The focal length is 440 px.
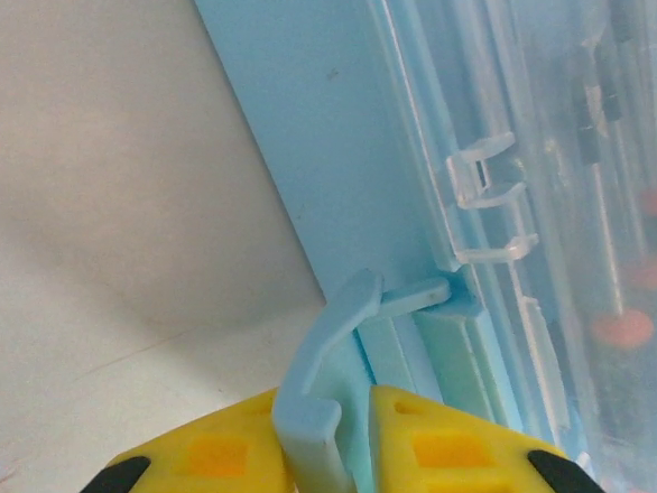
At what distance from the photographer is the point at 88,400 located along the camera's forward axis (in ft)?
0.35

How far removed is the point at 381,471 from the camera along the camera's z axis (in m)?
0.06

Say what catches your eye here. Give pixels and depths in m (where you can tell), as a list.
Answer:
- light-blue latch [318, 391]
- case wall [307, 122]: 0.108 m

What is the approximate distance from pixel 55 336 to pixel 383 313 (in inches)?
3.03

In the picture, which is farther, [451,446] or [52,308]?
[52,308]

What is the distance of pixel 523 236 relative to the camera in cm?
7.9

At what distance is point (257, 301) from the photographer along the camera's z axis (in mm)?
135

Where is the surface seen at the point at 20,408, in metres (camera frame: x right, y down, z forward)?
(-0.070, 0.037, 0.100)

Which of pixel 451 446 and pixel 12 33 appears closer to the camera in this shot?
pixel 451 446

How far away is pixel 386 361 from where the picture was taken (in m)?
0.10

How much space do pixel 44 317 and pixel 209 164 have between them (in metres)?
0.06

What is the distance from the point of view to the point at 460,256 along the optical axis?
0.08m

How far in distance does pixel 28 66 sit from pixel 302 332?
10.2 centimetres

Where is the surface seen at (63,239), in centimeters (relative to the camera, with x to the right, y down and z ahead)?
(-6.3, -0.2, 10.4)

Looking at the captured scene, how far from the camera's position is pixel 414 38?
0.07 m

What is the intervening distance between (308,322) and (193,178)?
5.9 cm

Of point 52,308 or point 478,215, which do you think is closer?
point 478,215

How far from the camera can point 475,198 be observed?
0.253 ft
